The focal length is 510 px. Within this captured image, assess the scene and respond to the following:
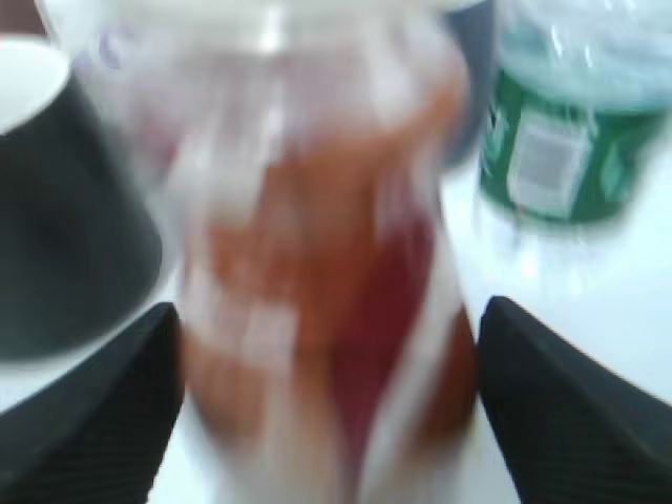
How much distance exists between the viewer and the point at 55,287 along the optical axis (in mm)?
169

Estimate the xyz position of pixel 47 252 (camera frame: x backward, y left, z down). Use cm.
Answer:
(-16.1, 9.0, 0.6)

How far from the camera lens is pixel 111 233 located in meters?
0.178

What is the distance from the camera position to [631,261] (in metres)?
0.208

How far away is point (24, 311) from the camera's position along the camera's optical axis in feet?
0.553

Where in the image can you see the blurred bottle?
(316, 242)

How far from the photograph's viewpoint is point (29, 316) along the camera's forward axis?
0.559 ft

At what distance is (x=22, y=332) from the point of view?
6.84 inches

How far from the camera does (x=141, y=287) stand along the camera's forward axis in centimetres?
19.7

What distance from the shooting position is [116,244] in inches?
7.12

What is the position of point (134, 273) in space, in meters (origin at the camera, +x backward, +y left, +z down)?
(-0.192, 0.076, 0.015)
